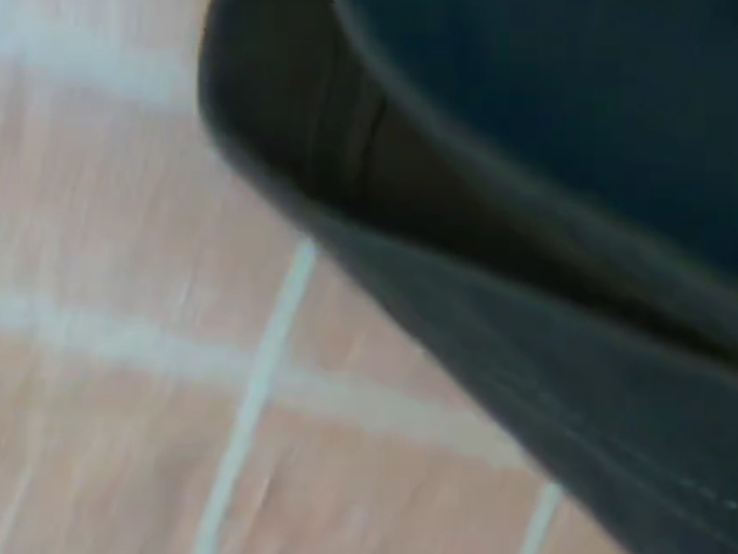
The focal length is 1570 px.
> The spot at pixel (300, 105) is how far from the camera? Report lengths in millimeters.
About 207mm.
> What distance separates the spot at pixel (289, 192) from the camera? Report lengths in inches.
About 8in from the camera.
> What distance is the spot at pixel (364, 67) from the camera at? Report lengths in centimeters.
The depth is 20cm.
